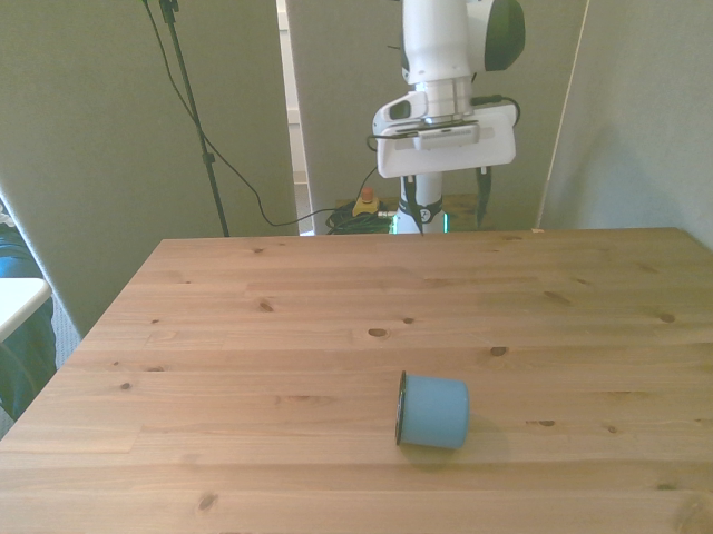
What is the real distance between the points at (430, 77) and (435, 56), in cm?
2.6
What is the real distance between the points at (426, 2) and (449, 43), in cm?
5.7
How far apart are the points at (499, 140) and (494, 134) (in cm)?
1.2
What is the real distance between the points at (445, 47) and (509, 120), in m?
0.137
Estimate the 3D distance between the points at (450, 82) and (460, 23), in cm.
7.0
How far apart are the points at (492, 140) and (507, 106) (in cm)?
5.1
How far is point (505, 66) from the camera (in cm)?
65.7
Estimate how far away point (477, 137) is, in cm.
63.1
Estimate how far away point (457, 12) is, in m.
0.554
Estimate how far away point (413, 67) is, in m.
0.605
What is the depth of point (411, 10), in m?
0.570
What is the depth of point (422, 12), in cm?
55.8
